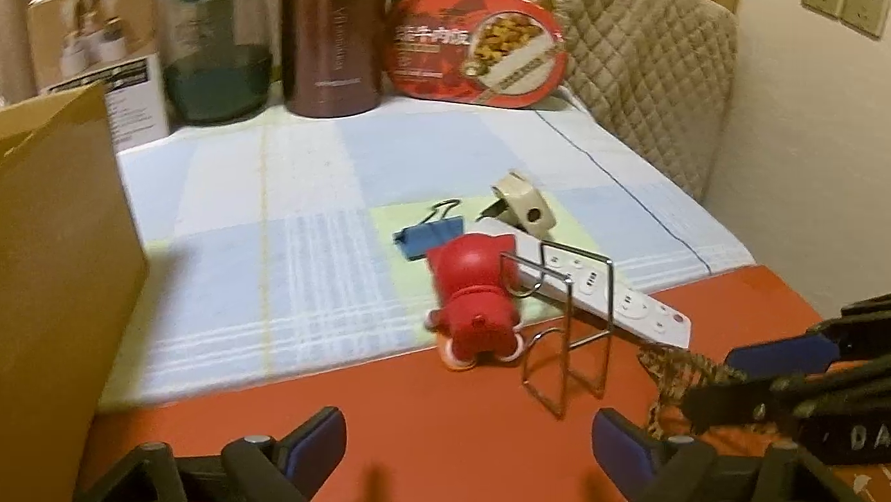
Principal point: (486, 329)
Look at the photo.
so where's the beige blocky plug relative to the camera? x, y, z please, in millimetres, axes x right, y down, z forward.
(33, -57, 292)
